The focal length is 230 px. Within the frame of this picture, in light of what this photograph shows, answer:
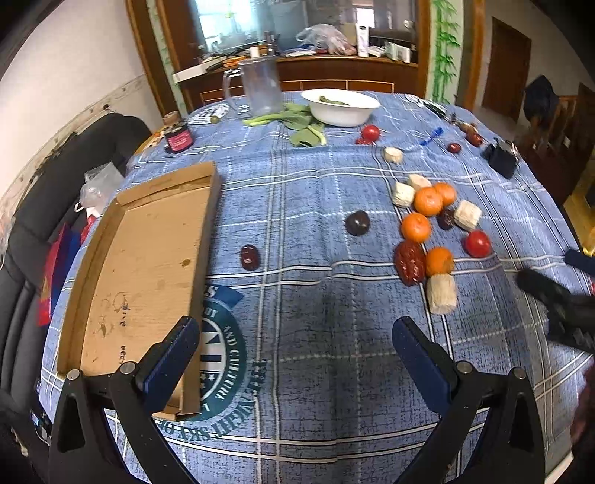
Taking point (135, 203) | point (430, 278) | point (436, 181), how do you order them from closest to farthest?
point (430, 278) → point (436, 181) → point (135, 203)

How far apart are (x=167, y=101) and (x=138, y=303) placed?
1514 mm

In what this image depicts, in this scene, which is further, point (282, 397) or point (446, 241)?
point (446, 241)

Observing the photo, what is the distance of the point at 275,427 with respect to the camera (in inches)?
5.30

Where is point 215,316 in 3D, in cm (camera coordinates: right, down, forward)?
(-7.6, 6.1, 19.7)

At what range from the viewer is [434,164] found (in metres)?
0.305

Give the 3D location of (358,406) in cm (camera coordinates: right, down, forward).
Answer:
(4.7, 11.8, 14.0)

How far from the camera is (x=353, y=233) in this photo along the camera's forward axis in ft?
0.763

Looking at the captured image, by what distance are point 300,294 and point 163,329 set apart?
140 millimetres

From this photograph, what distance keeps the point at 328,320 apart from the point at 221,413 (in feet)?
0.397

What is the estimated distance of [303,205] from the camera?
266mm

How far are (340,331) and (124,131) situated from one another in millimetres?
1418

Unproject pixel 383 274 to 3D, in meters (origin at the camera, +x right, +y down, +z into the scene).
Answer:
(0.083, 0.023, 0.205)

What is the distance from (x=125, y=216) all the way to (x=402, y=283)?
1.376 feet

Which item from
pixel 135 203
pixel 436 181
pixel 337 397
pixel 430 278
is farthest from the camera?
pixel 135 203

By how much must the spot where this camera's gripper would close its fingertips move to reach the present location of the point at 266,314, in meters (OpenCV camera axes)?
(-0.026, 0.021, 0.062)

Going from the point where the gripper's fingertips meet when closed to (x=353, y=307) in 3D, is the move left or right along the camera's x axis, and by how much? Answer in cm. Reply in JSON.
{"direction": "right", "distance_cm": 5.0}

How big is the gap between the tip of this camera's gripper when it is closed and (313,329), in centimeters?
6.0

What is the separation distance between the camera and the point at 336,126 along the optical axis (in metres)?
0.388

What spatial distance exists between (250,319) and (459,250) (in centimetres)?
23.1

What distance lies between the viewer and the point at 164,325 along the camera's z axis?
0.625 ft

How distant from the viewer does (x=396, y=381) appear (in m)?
0.147

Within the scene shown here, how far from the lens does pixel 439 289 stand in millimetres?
165

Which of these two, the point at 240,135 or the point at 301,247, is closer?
the point at 301,247

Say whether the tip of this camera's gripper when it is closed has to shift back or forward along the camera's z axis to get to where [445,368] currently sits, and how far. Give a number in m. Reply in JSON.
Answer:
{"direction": "back", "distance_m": 0.071}

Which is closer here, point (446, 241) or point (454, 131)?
point (446, 241)

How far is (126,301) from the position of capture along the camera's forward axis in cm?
21.0
